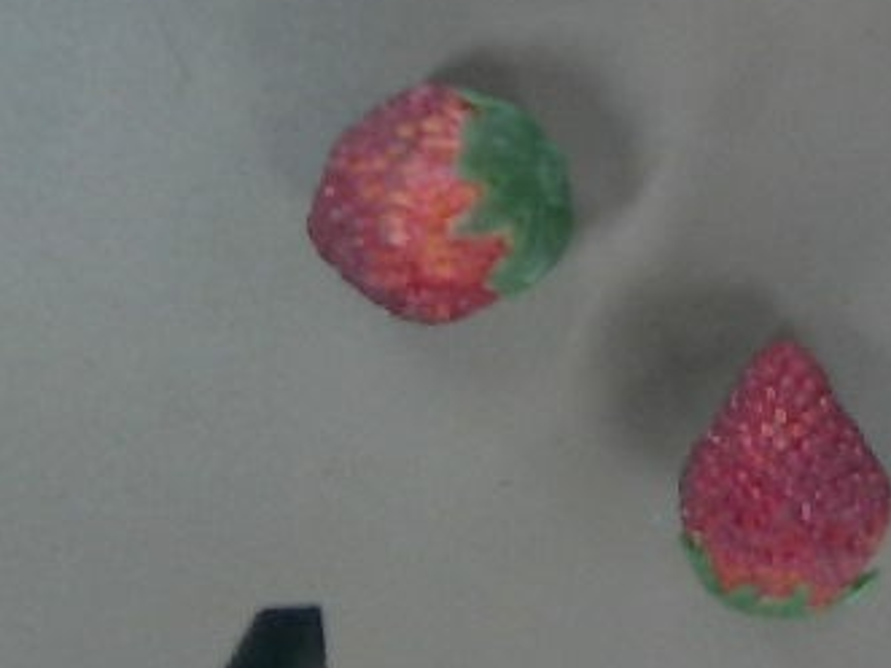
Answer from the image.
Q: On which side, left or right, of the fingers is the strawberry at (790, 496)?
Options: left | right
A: right
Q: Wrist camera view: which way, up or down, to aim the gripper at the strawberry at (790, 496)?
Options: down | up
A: up
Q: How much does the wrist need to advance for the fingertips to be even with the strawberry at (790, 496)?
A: 1.4 centimetres
